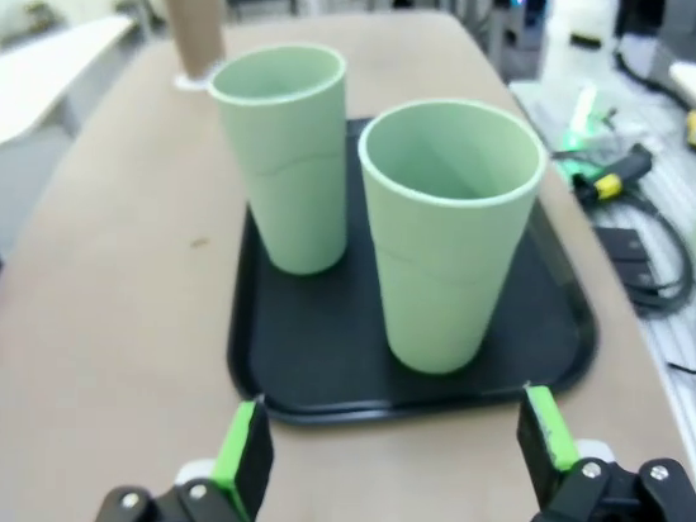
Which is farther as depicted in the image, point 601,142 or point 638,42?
point 638,42

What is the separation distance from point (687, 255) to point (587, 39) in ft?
1.193

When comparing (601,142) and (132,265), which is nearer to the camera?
(132,265)

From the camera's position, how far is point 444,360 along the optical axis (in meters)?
0.285

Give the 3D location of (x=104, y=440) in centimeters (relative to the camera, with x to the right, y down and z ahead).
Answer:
(-17.2, 12.7, 27.9)

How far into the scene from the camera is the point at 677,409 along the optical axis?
15.59 inches

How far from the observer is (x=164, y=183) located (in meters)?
0.463

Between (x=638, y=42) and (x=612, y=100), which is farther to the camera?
(x=638, y=42)

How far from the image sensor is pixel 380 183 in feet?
0.615

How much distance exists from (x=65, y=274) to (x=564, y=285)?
44.4 cm

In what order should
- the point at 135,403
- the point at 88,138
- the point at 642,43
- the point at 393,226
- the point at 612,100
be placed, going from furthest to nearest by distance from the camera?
the point at 642,43
the point at 612,100
the point at 88,138
the point at 135,403
the point at 393,226

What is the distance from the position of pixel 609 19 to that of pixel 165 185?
68.0cm

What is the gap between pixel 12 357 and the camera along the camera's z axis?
326 millimetres

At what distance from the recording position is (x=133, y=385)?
0.308 meters

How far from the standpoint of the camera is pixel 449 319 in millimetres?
245

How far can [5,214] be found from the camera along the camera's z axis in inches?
34.10

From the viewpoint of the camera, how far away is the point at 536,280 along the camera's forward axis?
0.345 meters

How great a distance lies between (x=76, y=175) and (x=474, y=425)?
0.513 meters

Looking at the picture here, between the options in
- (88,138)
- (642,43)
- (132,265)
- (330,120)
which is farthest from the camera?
(642,43)

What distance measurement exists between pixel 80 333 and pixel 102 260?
3.23 inches

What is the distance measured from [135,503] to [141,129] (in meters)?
0.563

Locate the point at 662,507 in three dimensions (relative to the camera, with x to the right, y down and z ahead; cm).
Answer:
(6.3, 5.1, 6.8)

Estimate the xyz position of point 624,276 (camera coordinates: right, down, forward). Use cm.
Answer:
(34.2, 2.1, 50.3)
